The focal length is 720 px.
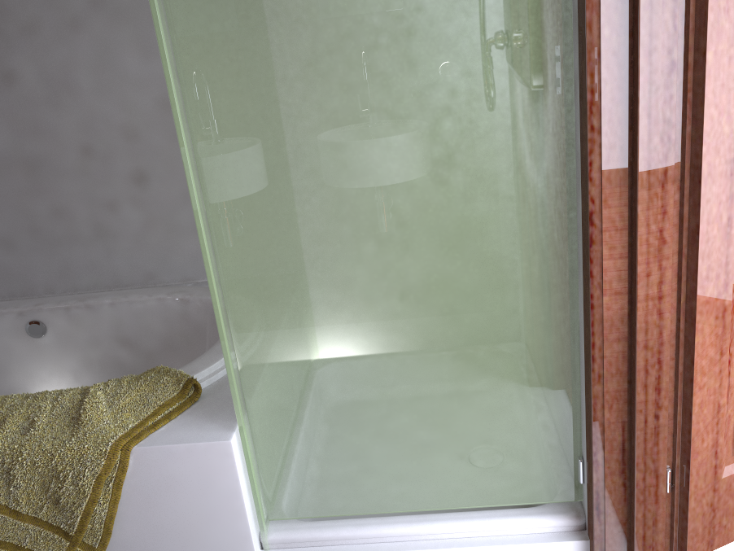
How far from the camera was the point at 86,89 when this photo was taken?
236 centimetres

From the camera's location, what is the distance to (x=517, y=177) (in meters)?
1.39

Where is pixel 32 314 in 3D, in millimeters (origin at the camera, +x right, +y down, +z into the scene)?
(-1131, 132, 2441)

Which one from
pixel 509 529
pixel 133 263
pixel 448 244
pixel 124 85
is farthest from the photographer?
pixel 133 263

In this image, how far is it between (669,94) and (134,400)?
4.27 feet

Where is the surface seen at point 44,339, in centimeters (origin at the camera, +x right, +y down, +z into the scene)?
(-110, 22, 247)

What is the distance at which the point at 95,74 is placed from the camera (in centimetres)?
234

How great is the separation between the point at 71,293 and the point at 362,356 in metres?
1.52

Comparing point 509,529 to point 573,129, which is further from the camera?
point 509,529

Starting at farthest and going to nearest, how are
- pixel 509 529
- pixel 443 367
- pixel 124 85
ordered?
pixel 124 85, pixel 509 529, pixel 443 367

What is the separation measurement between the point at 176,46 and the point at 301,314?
578 mm

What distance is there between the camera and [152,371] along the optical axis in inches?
70.3

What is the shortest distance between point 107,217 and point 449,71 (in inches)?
62.9

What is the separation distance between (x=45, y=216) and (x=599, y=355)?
6.45ft

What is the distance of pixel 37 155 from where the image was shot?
245cm

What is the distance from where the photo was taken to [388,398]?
157 centimetres

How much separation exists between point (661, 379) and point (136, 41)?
1848 millimetres

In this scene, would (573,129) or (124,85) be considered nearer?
(573,129)

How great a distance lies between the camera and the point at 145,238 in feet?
8.30

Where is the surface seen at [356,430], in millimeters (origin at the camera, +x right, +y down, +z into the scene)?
(-23, 346, 1609)

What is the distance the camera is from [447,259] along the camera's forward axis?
4.77 feet

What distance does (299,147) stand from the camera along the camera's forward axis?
1.39 metres

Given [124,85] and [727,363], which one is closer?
[727,363]
